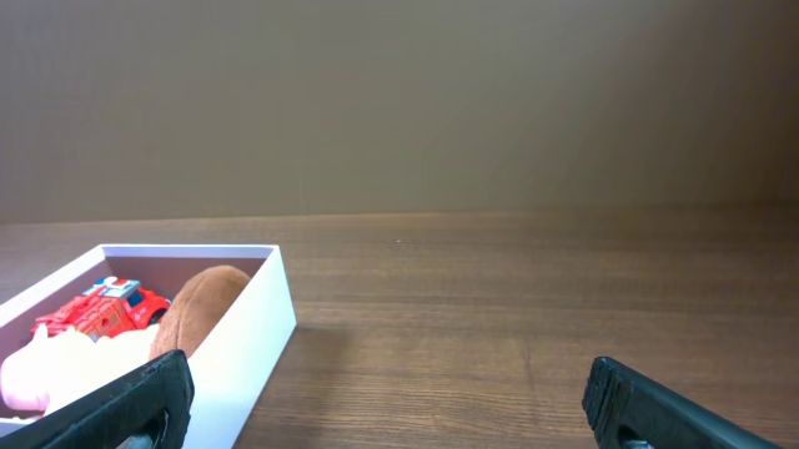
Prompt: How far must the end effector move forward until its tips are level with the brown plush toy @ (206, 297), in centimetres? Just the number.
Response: 18.4

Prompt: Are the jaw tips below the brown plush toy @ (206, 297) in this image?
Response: yes

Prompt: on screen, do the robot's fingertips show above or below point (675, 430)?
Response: above

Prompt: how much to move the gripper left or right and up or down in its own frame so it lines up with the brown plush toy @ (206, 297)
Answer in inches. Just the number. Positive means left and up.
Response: +5.7, -4.3

